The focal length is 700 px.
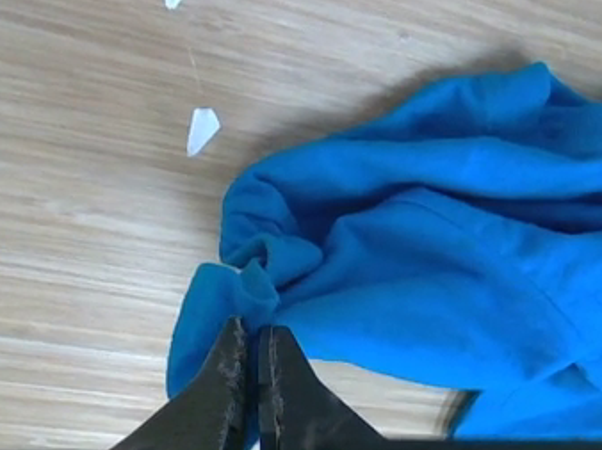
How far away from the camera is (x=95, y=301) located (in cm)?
23.3

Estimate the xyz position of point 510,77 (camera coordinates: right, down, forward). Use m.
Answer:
(0.068, -0.048, 0.232)

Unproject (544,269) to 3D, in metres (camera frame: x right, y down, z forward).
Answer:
(0.082, 0.015, 0.239)

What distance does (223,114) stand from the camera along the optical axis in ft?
0.726

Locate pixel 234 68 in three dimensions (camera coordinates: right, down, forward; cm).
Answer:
(-2.1, -4.8, 21.7)

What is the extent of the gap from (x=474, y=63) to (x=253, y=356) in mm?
149

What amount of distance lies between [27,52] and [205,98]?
0.054m

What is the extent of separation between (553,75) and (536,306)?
3.05 inches

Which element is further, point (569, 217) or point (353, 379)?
point (353, 379)

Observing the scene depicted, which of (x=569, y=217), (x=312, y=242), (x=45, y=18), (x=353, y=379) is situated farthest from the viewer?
(x=353, y=379)

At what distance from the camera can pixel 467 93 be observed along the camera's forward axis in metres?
0.228

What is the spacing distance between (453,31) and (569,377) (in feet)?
0.477

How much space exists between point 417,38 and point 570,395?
0.523 ft

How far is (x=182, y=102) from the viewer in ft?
0.711

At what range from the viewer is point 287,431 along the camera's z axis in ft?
0.285

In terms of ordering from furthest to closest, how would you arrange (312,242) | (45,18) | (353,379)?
(353,379), (312,242), (45,18)

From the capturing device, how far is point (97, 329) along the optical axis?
0.778 ft

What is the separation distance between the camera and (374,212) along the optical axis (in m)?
0.223

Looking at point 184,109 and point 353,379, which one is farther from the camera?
point 353,379

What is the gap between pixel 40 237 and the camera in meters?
0.221

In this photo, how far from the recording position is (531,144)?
239 mm

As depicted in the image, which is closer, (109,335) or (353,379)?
(109,335)

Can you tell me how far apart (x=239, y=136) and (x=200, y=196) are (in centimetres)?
2.4
